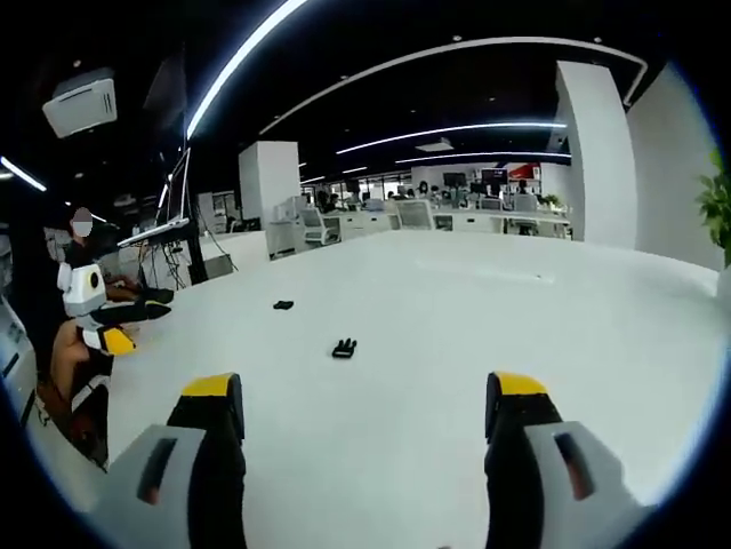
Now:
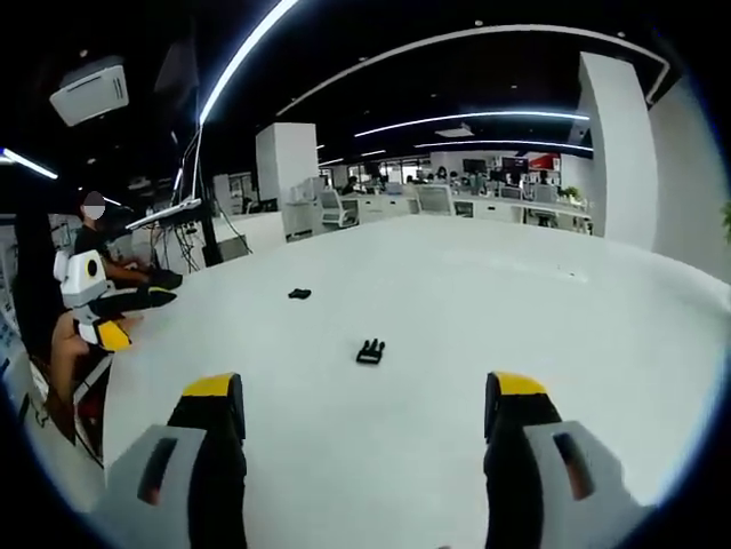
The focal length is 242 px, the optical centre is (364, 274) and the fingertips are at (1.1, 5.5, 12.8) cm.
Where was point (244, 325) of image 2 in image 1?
[235, 333]
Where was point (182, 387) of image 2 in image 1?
[181, 387]
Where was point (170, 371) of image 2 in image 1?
[166, 375]
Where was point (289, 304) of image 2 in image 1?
[275, 315]
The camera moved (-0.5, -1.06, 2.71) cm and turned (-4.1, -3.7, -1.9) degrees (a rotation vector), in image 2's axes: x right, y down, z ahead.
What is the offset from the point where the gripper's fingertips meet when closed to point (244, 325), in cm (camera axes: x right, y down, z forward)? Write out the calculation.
Match in image 1: (235, 333)
Lens distortion: too large to triangulate
Depth ≈ 28.7 cm
Right of the camera ≈ -15.8 cm
Down from the camera ≈ 6.7 cm
Offset = (right, down, depth) - fingertips = (-15.8, 6.7, 28.7) - (1.1, 5.5, 12.8) = (-16.9, 1.2, 15.9) cm
Is that point where the fingertips would close? no
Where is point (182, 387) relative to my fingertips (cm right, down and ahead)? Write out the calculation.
Match in image 1: (181, 387)
Lens distortion: significant, but it mostly cancels in the depth
Without the rotation = (181, 387) rotated by (4.1, 3.7, 1.9) degrees = (206, 357)
Disparity in y = 357 - 387 = -30 px
Pixels from centre = 357 - 274 = 83 px
Depth = (focal length * move down - pixels from centre * move ahead) / disparity = (242 * (-1.06) - 83 * 2.71) / (-30) = (-256.52 - 224.93) / (-30) = -481.45 / (-30) = 16.0 cm
Right of the camera ≈ -17.2 cm
Down from the camera ≈ 10.6 cm
Offset = (right, down, depth) - fingertips = (-17.2, 10.6, 16.0) - (1.1, 5.5, 12.8) = (-18.3, 5.1, 3.2) cm
Is that point where the fingertips would close? no
